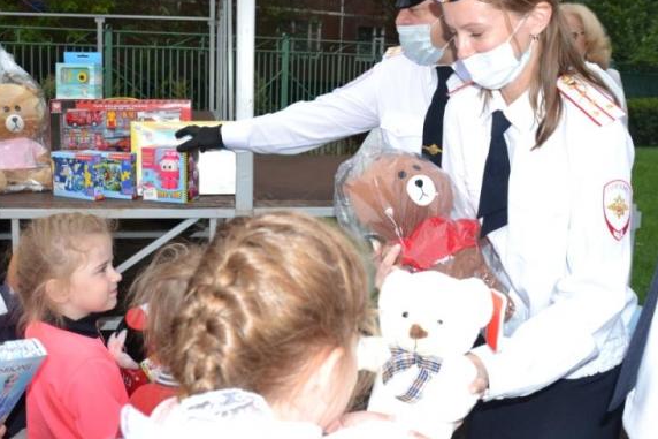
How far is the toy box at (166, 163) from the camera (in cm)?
350.4
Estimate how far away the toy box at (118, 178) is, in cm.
355.7
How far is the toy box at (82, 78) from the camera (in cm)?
388.5
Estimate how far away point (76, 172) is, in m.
3.602
